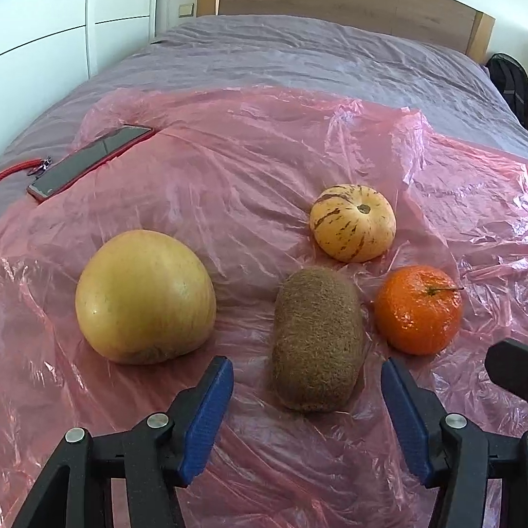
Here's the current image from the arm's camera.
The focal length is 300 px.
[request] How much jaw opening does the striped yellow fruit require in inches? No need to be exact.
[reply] 2 inches
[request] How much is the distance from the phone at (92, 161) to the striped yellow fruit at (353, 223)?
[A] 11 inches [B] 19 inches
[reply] A
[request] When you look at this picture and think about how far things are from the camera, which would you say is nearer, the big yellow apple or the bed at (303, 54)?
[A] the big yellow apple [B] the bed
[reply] A
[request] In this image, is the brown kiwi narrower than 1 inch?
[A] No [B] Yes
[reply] A
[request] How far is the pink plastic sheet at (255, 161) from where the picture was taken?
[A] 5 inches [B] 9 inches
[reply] B
